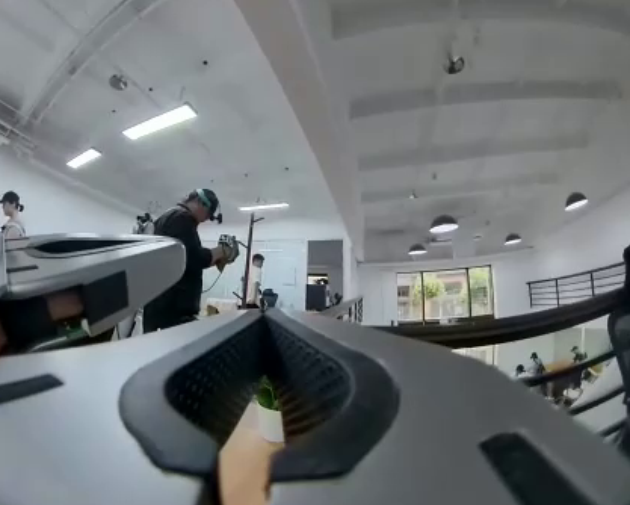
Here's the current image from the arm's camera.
Estimate how far from the lens point (469,112) is. No need to be exact.
=> 2.9 m
Estimate how far from the lens point (257,79) is. No need to be exact.
=> 2.3 m
Estimate how far from the lens point (411,58) is. No need to be exact.
=> 2.0 m
Estimate how far from the lens point (250,106) is. No need to be exact.
=> 2.7 m
Estimate how far from the lens point (277,2) is. No need to be exact.
=> 0.5 m
Estimate how far from the lens point (117,185) is. No need to be exact.
=> 4.4 m
Is point (423,71) nearer than 0.9 m to the camera or not? Return a boolean.
=> false
